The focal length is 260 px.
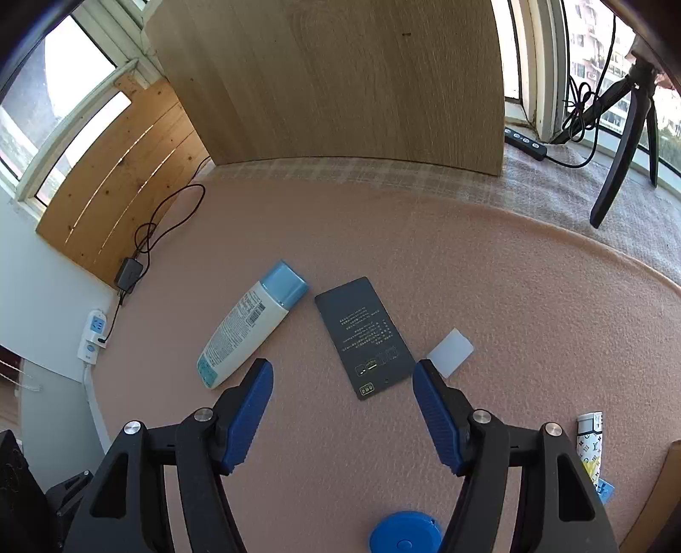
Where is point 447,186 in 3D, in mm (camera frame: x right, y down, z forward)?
(109, -111, 238)

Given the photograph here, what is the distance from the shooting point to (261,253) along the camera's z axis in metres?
0.290

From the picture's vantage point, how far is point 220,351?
0.722 feet

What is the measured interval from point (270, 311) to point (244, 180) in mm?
296

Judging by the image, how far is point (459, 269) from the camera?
0.644 ft

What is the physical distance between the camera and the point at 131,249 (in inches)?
17.64

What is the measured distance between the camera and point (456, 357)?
6.35 inches

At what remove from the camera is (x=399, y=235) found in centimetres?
23.1

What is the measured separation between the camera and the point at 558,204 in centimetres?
18.0

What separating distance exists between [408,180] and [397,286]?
0.130m

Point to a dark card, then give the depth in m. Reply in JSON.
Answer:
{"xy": [364, 337], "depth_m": 0.203}

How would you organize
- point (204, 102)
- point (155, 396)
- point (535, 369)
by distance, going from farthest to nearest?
point (204, 102)
point (155, 396)
point (535, 369)

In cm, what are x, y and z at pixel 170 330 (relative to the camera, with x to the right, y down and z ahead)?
(-23.5, 4.8, 30.4)

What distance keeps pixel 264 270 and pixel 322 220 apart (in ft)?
0.274

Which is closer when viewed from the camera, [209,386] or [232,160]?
[209,386]

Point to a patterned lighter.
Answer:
(590, 443)

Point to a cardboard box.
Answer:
(670, 489)

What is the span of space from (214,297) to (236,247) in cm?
7.1

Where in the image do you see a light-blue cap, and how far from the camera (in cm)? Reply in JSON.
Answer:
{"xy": [284, 285], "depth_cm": 22.2}

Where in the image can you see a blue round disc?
(404, 538)

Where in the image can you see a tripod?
(630, 138)

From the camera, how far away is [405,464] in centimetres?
15.0

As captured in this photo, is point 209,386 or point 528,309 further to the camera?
point 209,386
